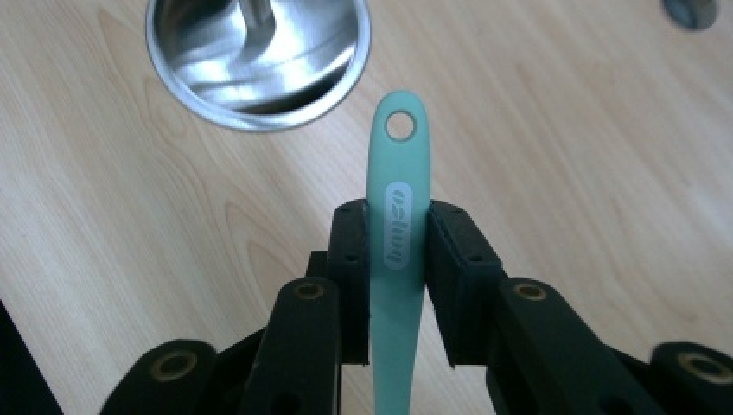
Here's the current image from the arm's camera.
Of the handle at (398, 156) and point (438, 362), the one farther from the camera is point (438, 362).
As the crow flies, point (649, 197) to the handle at (398, 156) is 25.6 cm.
Point (350, 386) is at a depth of 22.4 cm.
